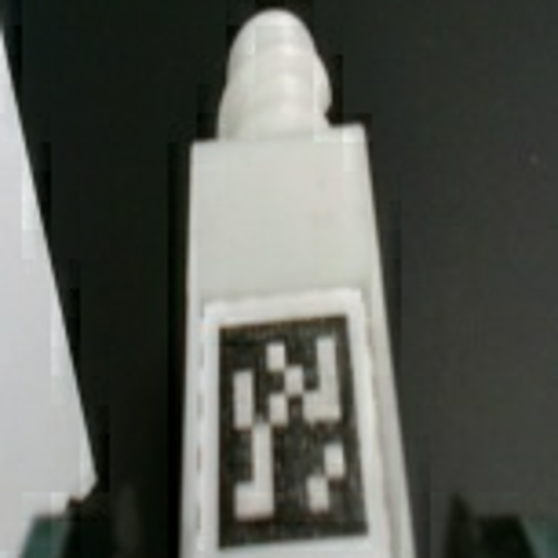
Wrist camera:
> Camera-to-surface at (552, 23) range? No need to be exact.
6 inches
> depth from camera for the surface at (56, 162)
No need to be exact.
6 inches
> How far into the scene is the surface at (424, 304), counting from the camera? No need to be exact.
5 inches
> how far behind the surface at (377, 403), depth-wise, is the surface at (195, 82)? No need to be exact.
3 inches
> Is the surface at (333, 315) out past 4.4 inches from the camera? Write 1 for yes and 0 for no.
0
> What depth does the camera see the surface at (195, 388) at? No need to be exact.
3 inches
> Find the real distance, not the image one, between the surface at (195, 82) and the surface at (552, 23). No need to be exact.
4 inches
